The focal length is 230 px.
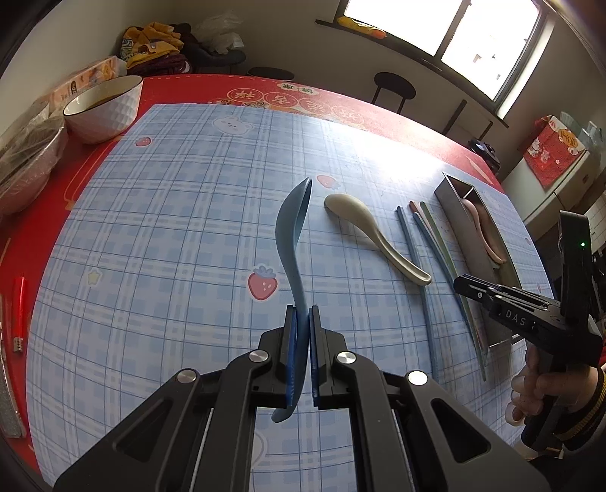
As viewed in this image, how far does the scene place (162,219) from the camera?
0.641 ft

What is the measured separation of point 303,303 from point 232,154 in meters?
0.230

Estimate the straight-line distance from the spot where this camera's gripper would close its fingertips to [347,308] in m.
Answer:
0.078

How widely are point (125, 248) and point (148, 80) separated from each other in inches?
20.62

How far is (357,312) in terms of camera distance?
0.645 feet

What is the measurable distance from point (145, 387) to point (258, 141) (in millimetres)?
311

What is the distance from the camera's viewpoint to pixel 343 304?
0.647 feet

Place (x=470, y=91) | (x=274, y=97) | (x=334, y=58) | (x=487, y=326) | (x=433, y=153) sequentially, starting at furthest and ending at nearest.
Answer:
1. (x=470, y=91)
2. (x=334, y=58)
3. (x=433, y=153)
4. (x=274, y=97)
5. (x=487, y=326)

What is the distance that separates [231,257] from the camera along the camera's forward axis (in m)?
0.194

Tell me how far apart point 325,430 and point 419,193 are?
0.340m

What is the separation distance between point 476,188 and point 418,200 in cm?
28.9

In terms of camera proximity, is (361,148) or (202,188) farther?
(361,148)

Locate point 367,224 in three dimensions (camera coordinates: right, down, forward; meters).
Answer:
(0.069, -0.029, 0.236)

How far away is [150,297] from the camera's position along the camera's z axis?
157 millimetres

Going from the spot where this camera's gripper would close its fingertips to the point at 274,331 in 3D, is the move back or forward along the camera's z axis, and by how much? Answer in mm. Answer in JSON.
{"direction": "back", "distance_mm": 34}

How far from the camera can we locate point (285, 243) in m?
0.118

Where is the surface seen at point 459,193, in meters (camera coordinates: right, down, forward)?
(0.292, -0.107, 0.346)

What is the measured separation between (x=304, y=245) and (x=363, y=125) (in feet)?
1.122

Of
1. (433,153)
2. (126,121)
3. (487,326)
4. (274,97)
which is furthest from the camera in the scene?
(433,153)

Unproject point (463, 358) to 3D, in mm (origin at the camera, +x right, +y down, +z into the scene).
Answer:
(181, 120, 193)

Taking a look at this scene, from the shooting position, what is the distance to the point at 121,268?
0.160 meters

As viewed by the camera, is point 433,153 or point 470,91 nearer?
point 433,153

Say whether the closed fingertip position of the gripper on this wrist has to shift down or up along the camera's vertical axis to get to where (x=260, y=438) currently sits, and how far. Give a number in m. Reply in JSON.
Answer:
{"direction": "down", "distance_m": 0.097}

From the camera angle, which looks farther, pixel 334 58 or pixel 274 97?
pixel 334 58

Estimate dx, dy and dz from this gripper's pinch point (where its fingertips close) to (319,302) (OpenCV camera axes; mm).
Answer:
(16, 8, 62)

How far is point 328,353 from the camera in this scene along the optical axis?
83mm

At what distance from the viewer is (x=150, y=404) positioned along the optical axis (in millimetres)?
47
